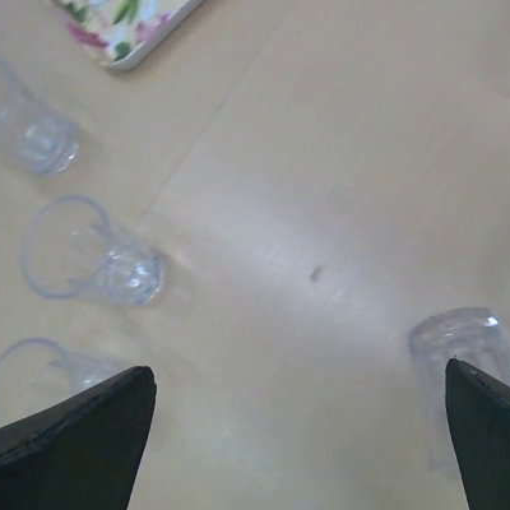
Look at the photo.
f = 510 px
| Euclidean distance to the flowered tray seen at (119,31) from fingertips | 390 mm |
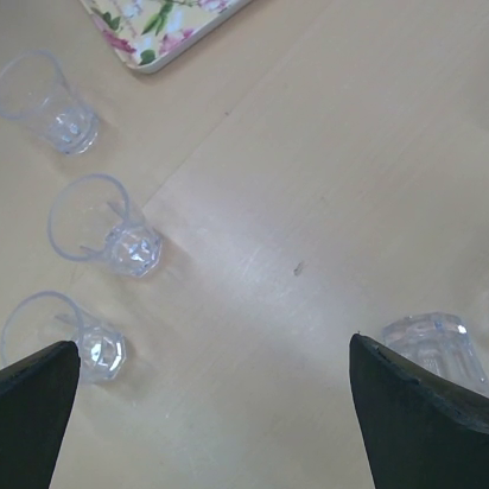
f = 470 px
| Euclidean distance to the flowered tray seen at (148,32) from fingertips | 397 mm |
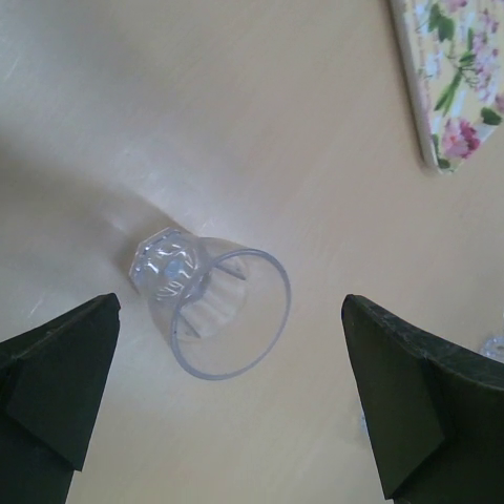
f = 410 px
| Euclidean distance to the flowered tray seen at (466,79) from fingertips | 322 mm |
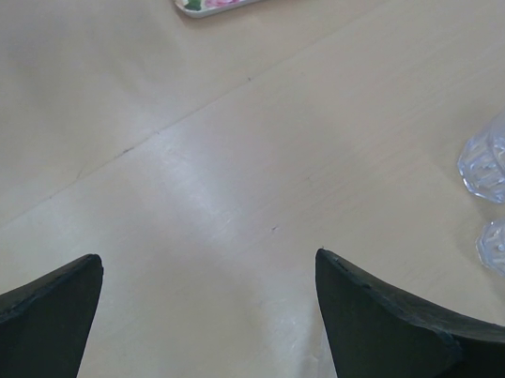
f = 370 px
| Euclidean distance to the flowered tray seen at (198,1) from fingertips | 340 mm |
